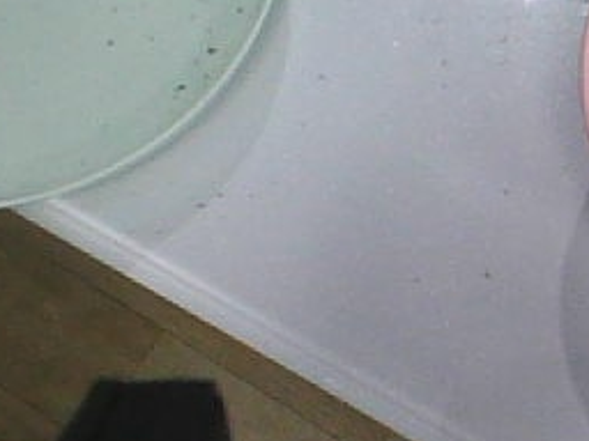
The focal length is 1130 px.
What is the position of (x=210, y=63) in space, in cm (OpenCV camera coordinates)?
(-2.7, -5.1, 36.8)

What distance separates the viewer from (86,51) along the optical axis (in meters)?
0.377

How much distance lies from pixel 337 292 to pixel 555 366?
0.068 metres

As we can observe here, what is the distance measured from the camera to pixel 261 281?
1.142 ft

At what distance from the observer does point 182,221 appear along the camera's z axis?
358 millimetres

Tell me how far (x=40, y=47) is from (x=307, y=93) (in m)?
0.089

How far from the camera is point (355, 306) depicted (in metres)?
0.341

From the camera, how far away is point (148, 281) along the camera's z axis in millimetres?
354

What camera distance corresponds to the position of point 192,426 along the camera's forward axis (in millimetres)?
109

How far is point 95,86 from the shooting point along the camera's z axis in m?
0.372

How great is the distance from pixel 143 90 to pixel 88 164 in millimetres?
29

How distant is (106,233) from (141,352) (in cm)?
83.9

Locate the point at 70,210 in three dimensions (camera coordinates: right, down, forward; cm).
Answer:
(-6.7, -0.4, 35.7)

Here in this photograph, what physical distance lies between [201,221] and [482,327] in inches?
3.65

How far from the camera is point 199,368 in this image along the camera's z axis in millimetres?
1165

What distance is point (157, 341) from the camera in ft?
3.875

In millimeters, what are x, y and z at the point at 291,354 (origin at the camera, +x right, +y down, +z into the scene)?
(-1, 40, 340)
